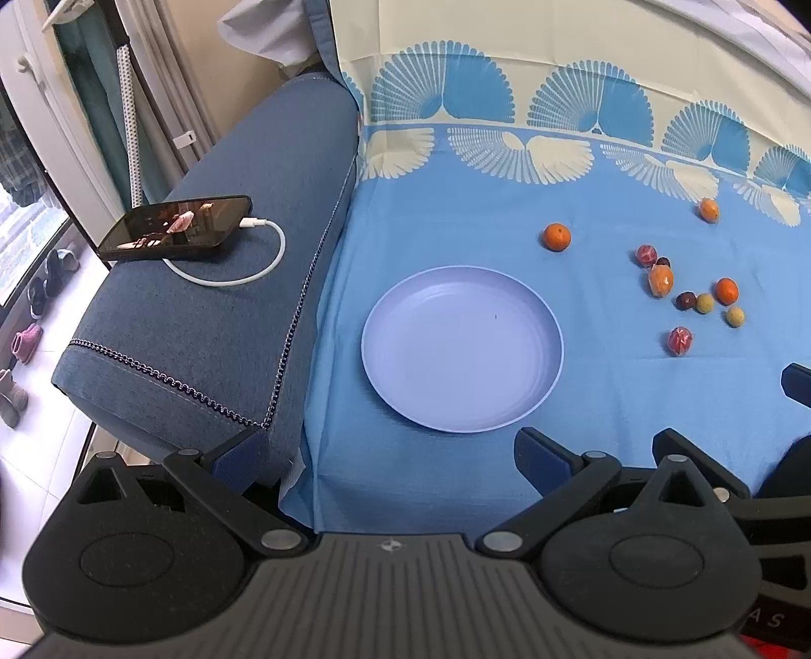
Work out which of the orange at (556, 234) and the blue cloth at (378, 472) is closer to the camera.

the blue cloth

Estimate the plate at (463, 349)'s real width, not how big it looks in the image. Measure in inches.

8.0 in

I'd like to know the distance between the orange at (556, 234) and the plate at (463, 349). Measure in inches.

8.6 in

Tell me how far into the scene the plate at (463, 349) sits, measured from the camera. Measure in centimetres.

38.9 cm

